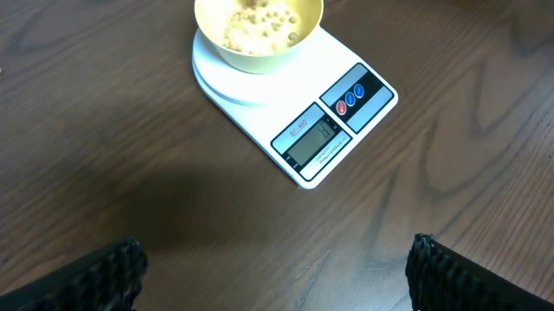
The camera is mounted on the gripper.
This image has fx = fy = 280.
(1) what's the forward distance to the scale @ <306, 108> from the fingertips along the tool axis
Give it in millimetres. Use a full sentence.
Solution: In the gripper's forward direction, the gap from the tips to the scale @ <306, 108> measures 213 millimetres.
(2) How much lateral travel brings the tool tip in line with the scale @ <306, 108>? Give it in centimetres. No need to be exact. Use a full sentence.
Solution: The horizontal offset in the image from the tool tip to the scale @ <306, 108> is 3 centimetres right.
